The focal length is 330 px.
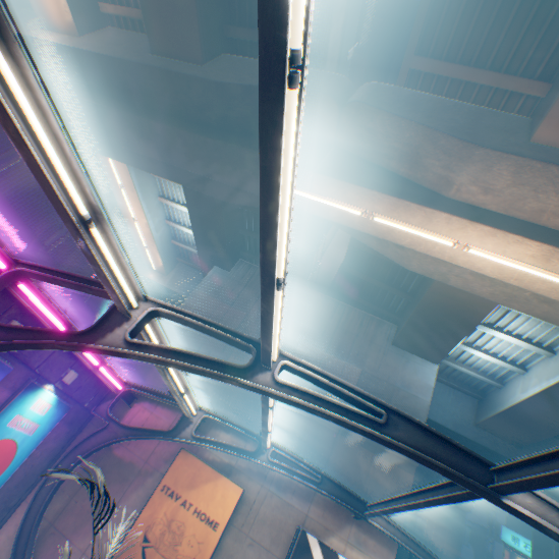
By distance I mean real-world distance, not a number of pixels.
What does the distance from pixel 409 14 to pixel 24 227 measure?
22.1 meters

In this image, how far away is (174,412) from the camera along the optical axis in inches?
528

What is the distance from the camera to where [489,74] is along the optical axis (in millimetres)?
8217

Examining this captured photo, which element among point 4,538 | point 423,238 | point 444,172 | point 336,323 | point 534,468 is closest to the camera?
point 534,468

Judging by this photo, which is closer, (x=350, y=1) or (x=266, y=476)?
(x=350, y=1)

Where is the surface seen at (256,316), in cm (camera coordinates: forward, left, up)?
(1641, 122, -183)

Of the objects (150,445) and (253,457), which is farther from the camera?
(150,445)

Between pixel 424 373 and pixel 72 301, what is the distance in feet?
47.0

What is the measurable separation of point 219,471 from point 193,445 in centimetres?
174

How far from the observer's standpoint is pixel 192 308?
1653 centimetres

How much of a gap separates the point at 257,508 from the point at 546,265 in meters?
11.6

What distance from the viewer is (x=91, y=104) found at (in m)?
11.4

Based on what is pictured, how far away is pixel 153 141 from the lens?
442 inches

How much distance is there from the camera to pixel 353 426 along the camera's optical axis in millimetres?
5117

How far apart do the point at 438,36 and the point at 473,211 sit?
4.62m

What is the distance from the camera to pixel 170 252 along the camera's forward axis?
21.5 meters

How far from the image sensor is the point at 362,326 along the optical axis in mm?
16358

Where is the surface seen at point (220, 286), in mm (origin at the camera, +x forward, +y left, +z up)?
(17425, 3225, -373)

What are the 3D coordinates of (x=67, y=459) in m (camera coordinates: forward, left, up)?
(10.87, 7.24, -6.14)

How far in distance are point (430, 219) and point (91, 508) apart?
14535 millimetres

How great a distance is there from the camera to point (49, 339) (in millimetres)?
5762

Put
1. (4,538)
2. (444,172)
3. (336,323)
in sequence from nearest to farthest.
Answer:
(444,172) < (4,538) < (336,323)

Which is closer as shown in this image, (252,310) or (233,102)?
(233,102)
